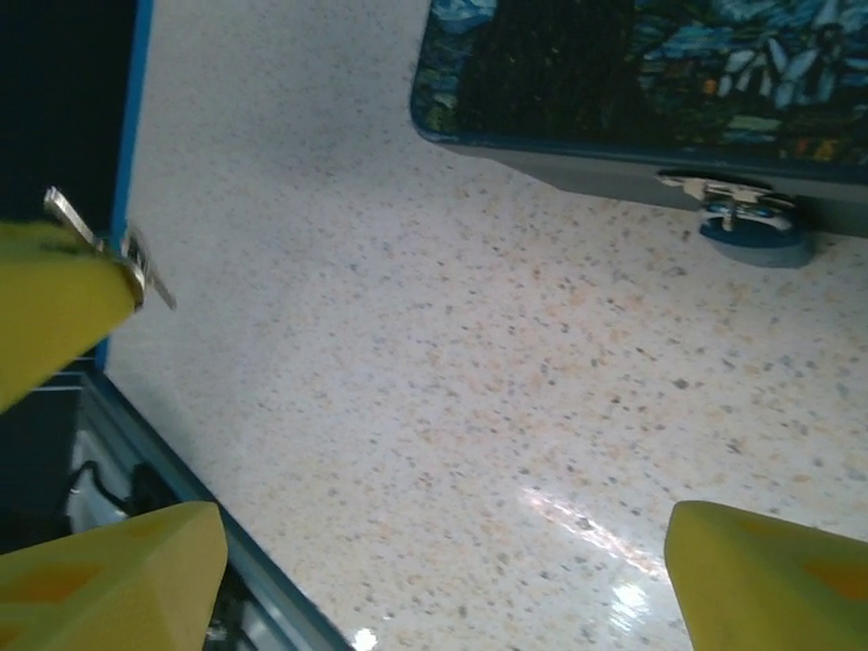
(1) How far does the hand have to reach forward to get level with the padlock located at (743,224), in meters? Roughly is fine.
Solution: 0.06 m
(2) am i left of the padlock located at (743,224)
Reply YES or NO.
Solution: YES
